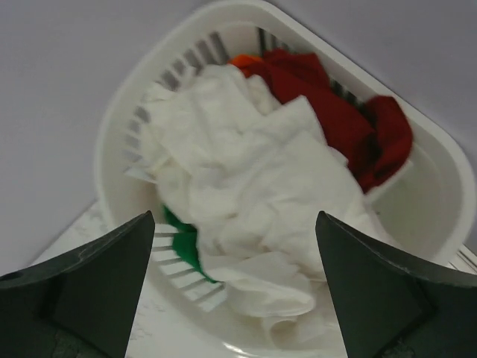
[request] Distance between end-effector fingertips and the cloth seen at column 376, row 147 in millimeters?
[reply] 246 millimetres
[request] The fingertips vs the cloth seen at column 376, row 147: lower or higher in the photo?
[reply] lower
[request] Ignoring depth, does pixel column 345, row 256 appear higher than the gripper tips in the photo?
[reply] no
